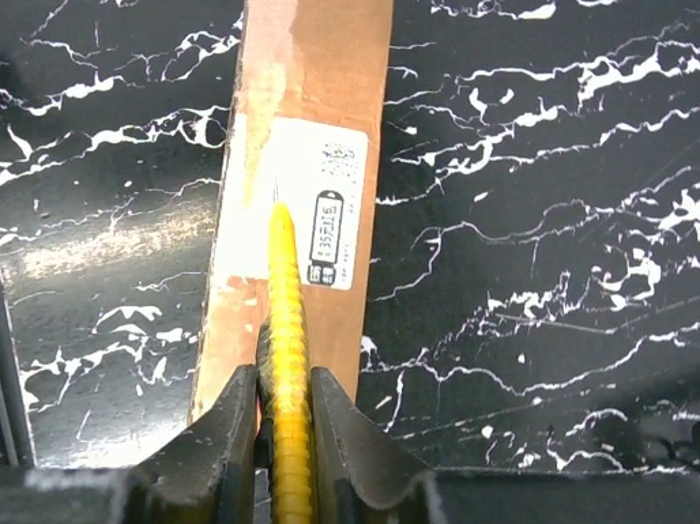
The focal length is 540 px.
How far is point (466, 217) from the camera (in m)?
0.329
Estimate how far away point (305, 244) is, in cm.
24.4
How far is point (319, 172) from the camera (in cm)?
24.8
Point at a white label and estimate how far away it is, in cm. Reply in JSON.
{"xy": [313, 164], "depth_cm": 24.8}
